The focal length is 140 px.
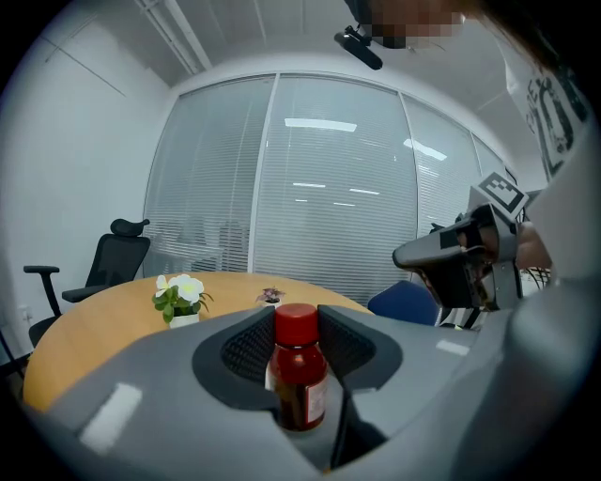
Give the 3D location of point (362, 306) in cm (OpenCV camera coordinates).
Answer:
(25.9, 27.1, 50.6)

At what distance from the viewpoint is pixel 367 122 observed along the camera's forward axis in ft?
2.66

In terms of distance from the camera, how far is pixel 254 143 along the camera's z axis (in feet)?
2.75

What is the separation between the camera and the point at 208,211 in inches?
33.90

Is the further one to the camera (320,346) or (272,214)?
(272,214)

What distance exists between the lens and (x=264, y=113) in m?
0.83

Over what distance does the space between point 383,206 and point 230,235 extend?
1014 millimetres

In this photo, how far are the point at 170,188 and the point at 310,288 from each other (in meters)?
1.26

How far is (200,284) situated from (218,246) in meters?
0.67

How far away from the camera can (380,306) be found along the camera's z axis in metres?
0.65

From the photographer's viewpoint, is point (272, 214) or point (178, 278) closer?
point (178, 278)

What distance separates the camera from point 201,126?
0.84 m

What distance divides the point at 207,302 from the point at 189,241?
2.218 feet

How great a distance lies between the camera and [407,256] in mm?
141

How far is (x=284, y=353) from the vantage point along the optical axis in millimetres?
93

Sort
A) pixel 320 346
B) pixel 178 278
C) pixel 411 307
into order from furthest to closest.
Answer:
1. pixel 411 307
2. pixel 178 278
3. pixel 320 346

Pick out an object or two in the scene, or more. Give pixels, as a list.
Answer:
- small bottle (301, 381)

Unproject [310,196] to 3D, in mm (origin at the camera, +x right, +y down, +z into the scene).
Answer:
(80, -259, 844)
